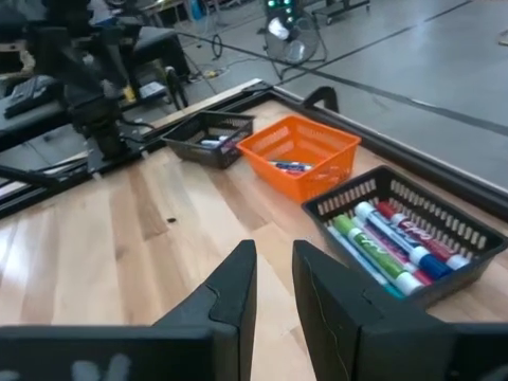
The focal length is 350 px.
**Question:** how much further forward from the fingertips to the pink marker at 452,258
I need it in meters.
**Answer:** 0.168 m

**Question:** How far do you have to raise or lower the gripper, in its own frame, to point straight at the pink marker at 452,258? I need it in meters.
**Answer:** 0.106 m down

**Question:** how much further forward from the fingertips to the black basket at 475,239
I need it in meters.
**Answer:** 0.164 m

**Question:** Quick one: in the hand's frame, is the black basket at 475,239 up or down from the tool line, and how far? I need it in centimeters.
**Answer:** 8.5 cm down

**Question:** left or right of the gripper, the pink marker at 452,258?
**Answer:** right

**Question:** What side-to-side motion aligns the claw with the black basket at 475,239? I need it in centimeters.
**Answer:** 19.1 cm to the right

